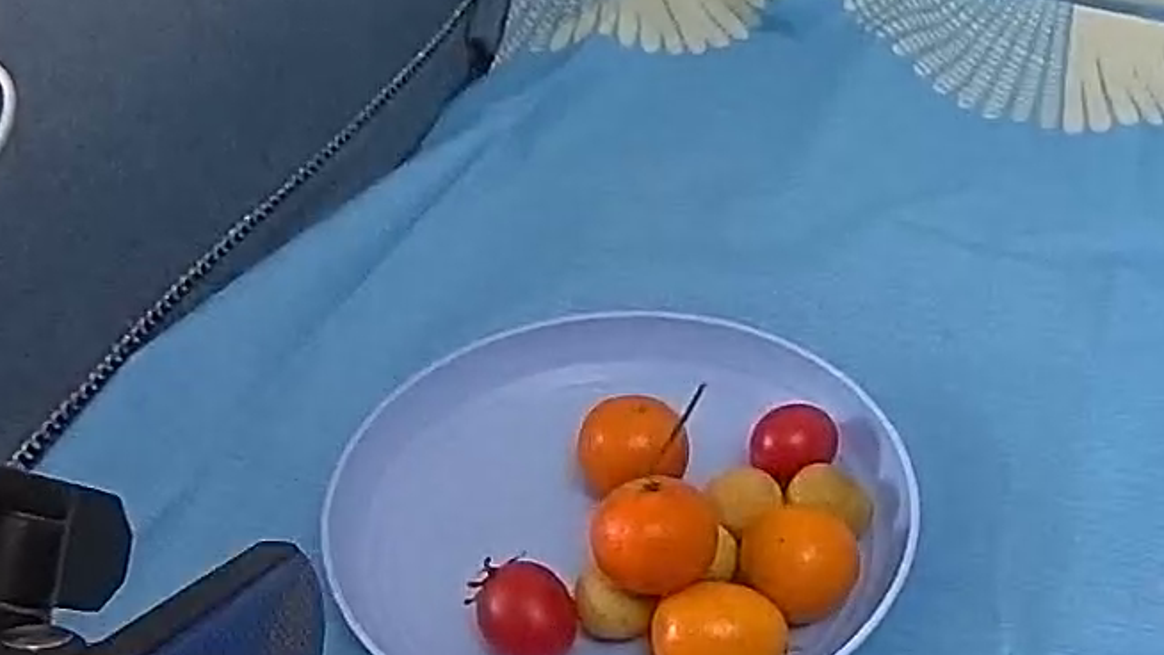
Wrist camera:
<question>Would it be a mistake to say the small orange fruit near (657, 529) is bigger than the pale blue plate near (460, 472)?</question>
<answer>yes</answer>
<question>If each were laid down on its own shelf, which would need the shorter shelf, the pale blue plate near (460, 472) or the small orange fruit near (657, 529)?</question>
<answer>the small orange fruit</answer>
